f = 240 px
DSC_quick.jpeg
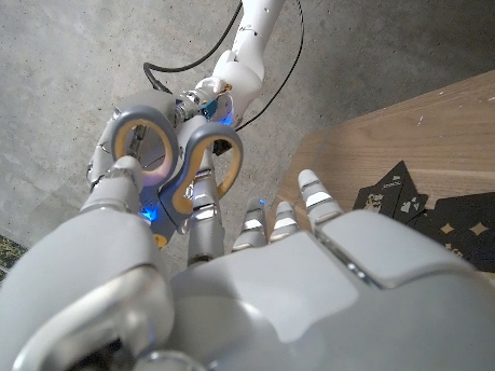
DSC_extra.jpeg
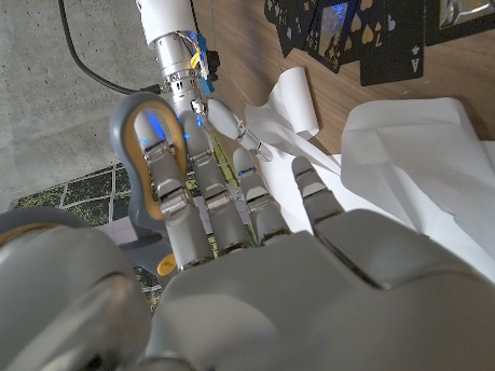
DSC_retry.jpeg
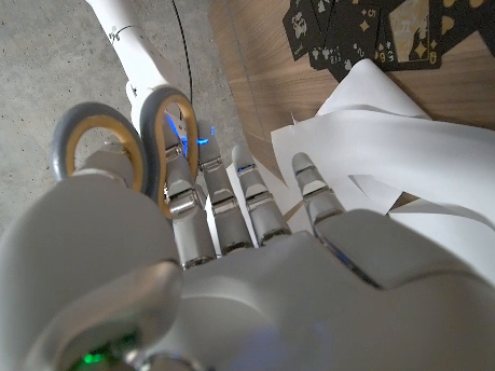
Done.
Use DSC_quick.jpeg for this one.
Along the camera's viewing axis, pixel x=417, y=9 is 913 millimetres out.
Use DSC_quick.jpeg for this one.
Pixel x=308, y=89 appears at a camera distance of 888 millimetres.
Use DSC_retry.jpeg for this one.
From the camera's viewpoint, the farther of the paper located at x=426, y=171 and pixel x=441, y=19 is the paper located at x=426, y=171.
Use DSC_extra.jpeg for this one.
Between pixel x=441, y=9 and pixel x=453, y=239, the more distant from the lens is pixel x=453, y=239.
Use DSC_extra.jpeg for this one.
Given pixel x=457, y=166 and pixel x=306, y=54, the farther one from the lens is pixel x=306, y=54.
